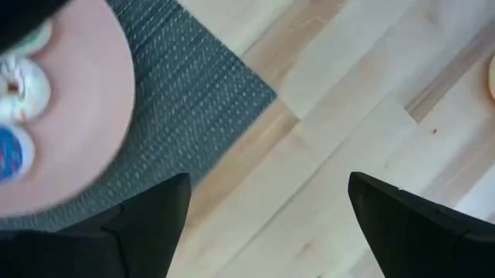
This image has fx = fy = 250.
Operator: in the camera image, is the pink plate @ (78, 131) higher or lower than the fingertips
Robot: higher
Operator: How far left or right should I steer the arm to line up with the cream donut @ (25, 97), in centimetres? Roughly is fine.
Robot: left by 18 centimetres
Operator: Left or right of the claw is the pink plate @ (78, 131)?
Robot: left
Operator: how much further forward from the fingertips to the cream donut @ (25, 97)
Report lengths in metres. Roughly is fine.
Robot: 0.09 metres
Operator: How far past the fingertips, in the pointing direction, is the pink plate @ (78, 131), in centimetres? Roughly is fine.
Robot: 10 centimetres
